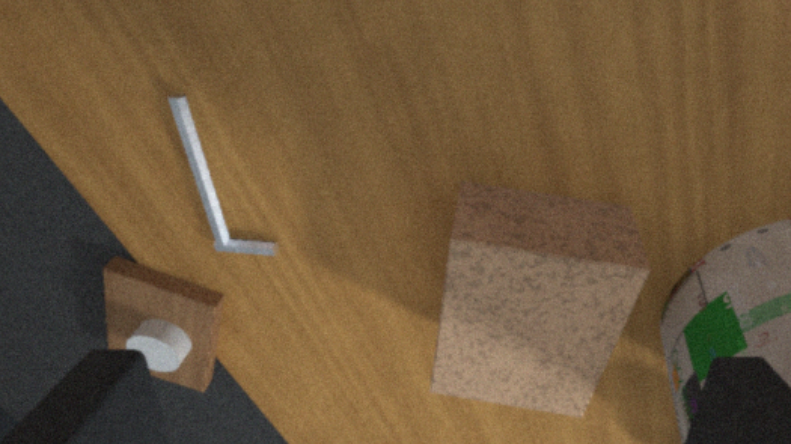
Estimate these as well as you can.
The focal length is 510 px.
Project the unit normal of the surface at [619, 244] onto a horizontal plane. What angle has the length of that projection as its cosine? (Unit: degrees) 0 degrees
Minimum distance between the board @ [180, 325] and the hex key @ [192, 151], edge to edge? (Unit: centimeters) 2.8 cm
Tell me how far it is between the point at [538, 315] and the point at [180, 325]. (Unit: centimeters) 16.3 cm
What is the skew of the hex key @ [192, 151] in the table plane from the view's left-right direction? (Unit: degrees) 87 degrees
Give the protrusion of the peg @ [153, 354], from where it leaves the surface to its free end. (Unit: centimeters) 1.0 cm
